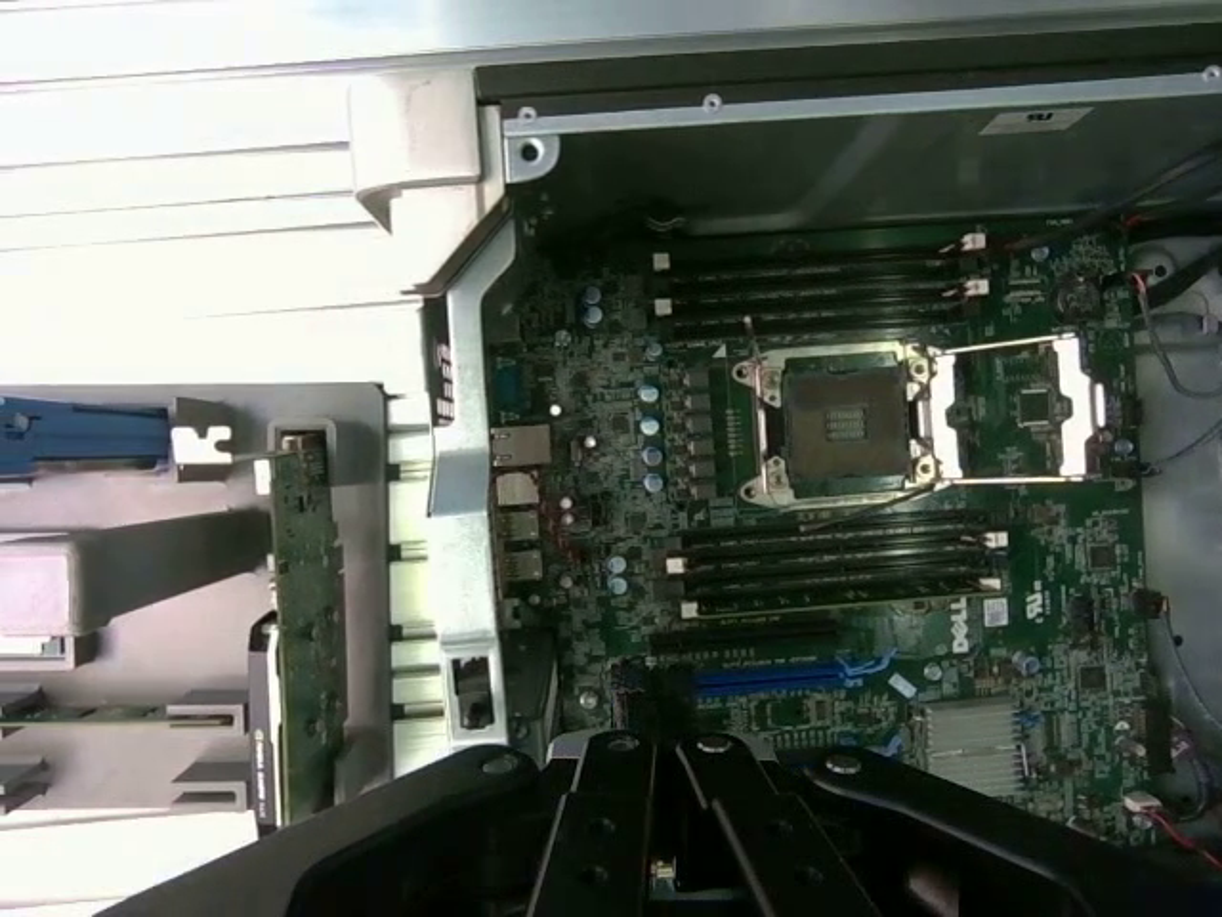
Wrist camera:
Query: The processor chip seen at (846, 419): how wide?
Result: 5.7 centimetres
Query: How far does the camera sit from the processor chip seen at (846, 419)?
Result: 35.0 centimetres
